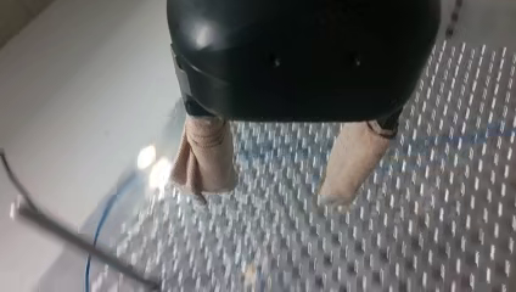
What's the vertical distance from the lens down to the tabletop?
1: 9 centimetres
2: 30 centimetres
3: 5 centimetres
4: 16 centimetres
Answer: 2
